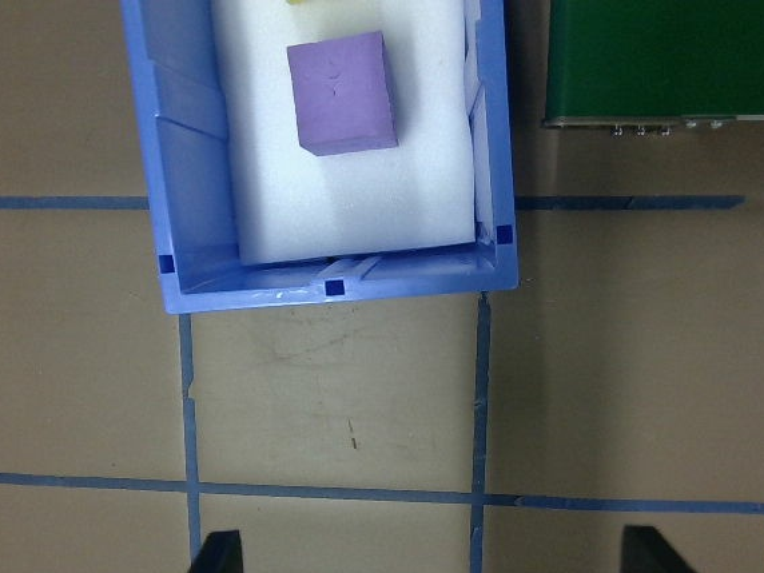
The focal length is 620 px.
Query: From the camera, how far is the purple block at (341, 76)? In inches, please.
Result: 14.7 inches
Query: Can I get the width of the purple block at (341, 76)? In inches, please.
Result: 2.3 inches
